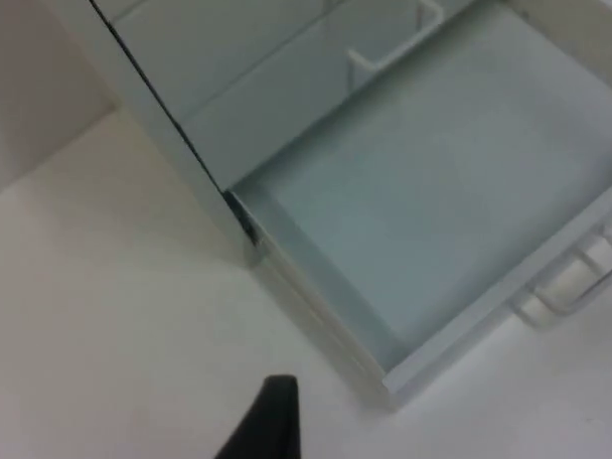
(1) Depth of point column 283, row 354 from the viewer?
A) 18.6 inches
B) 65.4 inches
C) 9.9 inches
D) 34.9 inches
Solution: A) 18.6 inches
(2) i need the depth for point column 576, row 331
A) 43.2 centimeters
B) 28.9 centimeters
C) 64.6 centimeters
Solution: A) 43.2 centimeters
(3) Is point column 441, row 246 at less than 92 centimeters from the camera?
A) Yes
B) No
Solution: A) Yes
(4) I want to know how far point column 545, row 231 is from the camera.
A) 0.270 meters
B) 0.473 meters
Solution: B) 0.473 meters
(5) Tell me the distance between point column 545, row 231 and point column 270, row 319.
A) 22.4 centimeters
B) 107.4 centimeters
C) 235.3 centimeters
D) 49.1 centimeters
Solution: A) 22.4 centimeters
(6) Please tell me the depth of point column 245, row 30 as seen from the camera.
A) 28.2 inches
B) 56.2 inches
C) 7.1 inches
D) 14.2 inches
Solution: D) 14.2 inches
